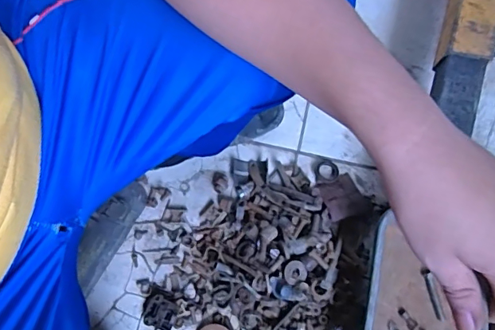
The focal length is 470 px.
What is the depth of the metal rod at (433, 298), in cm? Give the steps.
Endpoints: (424, 268), (441, 321)
Actual span ≈ 9.4 cm
Apparent span = sqrt((441 - 424)^2 + (321 - 268)^2) = 56 px
Depth = focal length * actual span / apparent span = 470 * 9.4 / 56 = 78.9 cm
